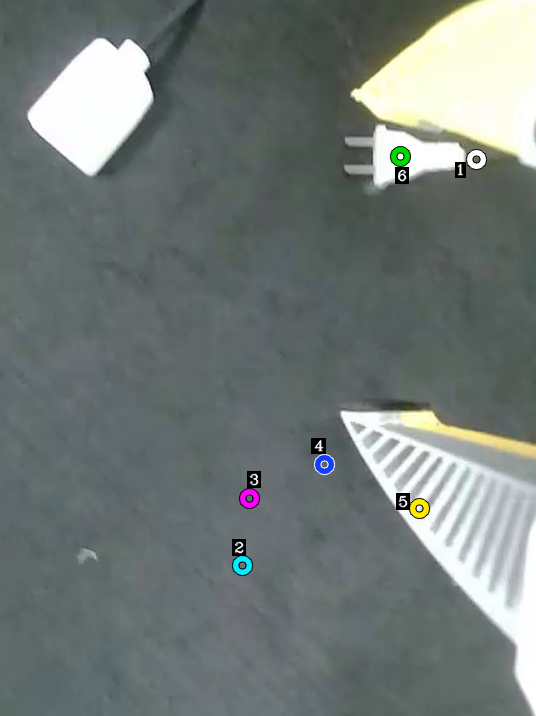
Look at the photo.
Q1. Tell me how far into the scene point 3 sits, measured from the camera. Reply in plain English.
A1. Estimated at 26.5 centimeters.

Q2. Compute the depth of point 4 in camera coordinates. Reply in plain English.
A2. About 26.6 centimeters.

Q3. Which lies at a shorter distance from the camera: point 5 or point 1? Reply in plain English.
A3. Point 5 is in front.

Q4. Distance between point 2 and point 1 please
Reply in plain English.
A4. About 22.0 centimeters apart.

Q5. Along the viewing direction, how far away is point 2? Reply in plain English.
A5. About 26.4 centimeters from the camera.

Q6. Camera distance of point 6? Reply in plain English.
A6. Around 26.5 centimeters.

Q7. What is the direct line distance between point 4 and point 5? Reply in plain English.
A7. My estimate is 16.5 centimeters.

